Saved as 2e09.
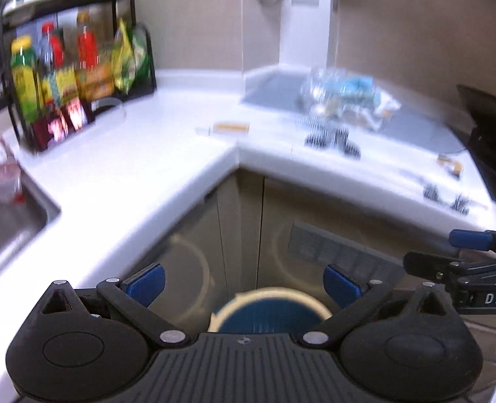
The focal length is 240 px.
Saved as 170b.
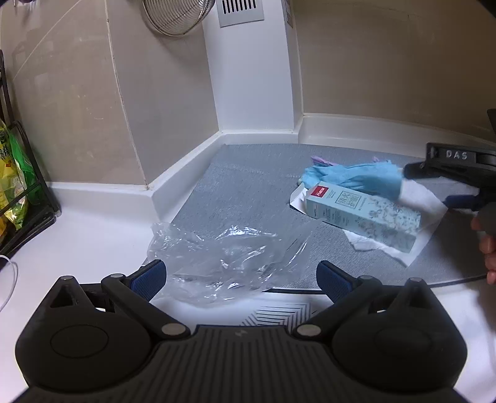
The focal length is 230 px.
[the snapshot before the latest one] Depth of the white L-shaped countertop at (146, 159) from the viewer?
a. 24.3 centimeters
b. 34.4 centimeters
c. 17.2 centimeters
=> b
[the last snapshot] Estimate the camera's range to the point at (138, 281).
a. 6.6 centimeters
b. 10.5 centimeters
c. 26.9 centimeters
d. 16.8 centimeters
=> b
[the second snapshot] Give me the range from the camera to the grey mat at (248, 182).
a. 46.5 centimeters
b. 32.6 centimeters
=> b
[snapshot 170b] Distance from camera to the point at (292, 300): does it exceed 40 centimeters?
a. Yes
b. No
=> b
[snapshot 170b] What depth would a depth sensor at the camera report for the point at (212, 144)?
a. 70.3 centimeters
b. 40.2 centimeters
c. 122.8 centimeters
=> b
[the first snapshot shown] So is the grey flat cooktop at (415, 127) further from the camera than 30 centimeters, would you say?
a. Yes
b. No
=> a
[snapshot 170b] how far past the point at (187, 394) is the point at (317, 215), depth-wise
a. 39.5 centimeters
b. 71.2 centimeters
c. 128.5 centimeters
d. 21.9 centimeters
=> d
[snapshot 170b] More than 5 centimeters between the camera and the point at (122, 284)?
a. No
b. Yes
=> b
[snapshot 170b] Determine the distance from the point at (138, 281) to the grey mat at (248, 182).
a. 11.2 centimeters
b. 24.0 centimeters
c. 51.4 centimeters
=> b
